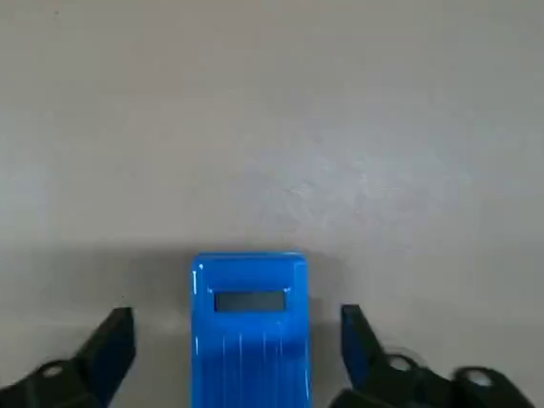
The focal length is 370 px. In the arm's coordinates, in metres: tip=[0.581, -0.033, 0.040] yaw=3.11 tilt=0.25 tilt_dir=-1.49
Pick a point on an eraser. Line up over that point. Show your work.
Eraser: pixel (251, 332)
Spot straight below the gripper: (240, 310)
Gap right in the image ≈ 0.005 m
Gap up in the image ≈ -0.009 m
Image right, in the arm's axes = (cos(yaw), sin(yaw)) = (cos(3.11), sin(3.11)) = (-1.000, 0.032)
Image up, in the arm's axes = (-sin(yaw), cos(yaw)) = (-0.032, -1.000)
Move = gap right × image right + gap up × image up = 0.005 × (-1.000, 0.032) + (-0.009) × (-0.032, -1.000) = (-0.005, 0.009) m
New position = tip + move = (0.581, -0.033) + (-0.005, 0.009) = (0.576, -0.024) m
Length of the move = √((-0.005)² + 0.009²) = 0.010 m
Lined up before moving (within 0.02 m)? 0.010 < 0.02, so yes
